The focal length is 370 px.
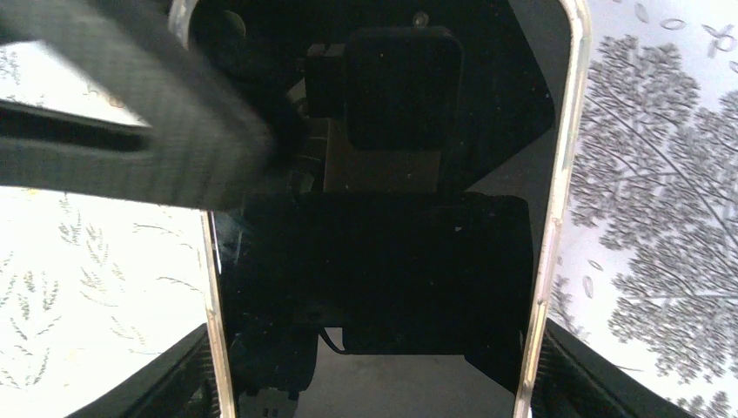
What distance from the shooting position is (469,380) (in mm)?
93

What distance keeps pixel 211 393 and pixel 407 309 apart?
1.96 inches

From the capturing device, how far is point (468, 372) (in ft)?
0.304

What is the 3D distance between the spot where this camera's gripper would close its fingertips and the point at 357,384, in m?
0.011

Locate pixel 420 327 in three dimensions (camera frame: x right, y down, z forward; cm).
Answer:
(1.2, 2.8, 9.2)

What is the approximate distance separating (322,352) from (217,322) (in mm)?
26

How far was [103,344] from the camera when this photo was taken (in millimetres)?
207

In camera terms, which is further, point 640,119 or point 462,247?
point 640,119

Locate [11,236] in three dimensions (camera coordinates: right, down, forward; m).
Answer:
(-0.208, 0.014, 0.215)

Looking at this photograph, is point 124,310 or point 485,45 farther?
point 124,310

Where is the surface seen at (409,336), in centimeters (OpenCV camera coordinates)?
(1.0, 3.1, 9.2)

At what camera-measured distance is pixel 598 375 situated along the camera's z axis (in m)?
0.065

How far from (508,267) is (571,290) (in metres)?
0.092

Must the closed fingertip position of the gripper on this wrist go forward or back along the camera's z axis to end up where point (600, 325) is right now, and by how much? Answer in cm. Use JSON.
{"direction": "forward", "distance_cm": 6.2}

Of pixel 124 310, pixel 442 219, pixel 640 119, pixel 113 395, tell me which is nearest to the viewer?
pixel 113 395

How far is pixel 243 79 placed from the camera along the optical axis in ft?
0.233

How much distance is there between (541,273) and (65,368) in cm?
26.2

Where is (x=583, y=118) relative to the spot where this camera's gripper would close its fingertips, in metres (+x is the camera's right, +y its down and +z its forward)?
(0.086, -0.073, 0.058)

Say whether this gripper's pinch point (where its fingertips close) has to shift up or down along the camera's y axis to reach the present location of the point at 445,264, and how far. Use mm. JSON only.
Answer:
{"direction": "up", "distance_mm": 22}

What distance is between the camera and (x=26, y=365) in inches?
8.63

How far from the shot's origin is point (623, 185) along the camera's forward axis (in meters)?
0.152

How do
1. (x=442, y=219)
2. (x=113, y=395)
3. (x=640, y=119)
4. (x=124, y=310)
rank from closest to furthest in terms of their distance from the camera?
(x=113, y=395), (x=442, y=219), (x=640, y=119), (x=124, y=310)

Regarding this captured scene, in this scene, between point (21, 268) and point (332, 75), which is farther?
point (21, 268)

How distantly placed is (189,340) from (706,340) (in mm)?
190

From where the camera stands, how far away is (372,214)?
0.084 m

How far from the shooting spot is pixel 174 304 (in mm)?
197

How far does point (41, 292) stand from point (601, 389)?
27.5 centimetres
